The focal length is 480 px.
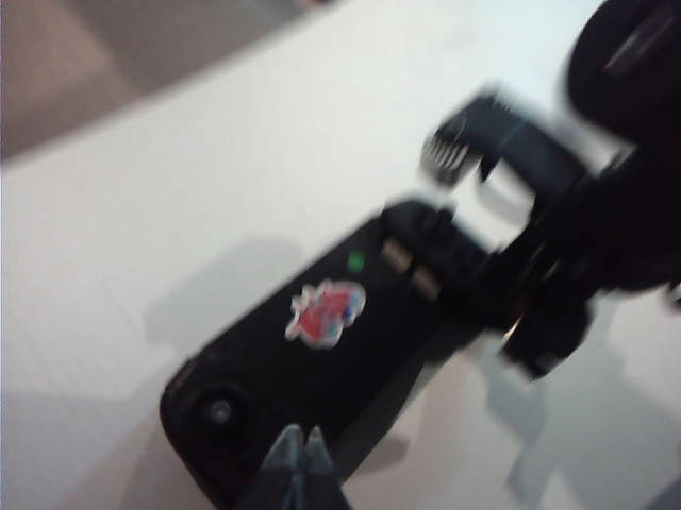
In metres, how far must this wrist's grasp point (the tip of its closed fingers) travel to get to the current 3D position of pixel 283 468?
0.012

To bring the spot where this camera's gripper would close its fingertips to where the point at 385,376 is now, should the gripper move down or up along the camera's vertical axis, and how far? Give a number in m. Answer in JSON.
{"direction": "down", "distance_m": 0.027}

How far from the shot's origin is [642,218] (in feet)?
0.668

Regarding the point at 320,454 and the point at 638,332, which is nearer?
the point at 320,454

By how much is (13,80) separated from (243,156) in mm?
1065

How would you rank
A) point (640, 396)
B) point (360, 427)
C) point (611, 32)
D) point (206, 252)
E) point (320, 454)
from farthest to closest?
1. point (640, 396)
2. point (206, 252)
3. point (360, 427)
4. point (611, 32)
5. point (320, 454)

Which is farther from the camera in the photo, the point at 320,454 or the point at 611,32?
the point at 611,32

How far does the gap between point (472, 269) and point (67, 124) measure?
1092 mm

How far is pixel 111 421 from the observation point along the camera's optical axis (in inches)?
9.33

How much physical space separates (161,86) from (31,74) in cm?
27.8

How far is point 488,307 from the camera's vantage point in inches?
11.33

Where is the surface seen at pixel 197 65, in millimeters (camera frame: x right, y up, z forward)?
(-395, 497, 1261)

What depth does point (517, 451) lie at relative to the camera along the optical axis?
294 mm

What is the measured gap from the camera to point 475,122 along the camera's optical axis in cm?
24.1

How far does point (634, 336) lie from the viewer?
1.201ft

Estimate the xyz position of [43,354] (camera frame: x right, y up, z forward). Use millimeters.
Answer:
(-152, -49, 241)

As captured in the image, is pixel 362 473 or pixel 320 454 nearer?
pixel 320 454

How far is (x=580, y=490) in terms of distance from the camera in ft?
0.966

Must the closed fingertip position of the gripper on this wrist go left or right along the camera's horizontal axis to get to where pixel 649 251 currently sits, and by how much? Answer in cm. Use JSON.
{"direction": "right", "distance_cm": 13.7}

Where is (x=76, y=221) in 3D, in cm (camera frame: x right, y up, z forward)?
(-15.6, 2.0, 27.7)

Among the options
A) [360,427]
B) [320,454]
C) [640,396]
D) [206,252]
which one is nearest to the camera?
[320,454]

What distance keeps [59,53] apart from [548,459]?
1.326m

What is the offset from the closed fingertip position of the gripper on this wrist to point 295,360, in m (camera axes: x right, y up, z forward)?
(-0.019, -0.016, 0.156)

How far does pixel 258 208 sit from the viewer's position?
1.046 feet

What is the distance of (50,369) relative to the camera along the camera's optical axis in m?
0.239

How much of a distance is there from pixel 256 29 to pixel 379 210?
126.1 cm

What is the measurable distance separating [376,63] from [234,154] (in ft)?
0.546
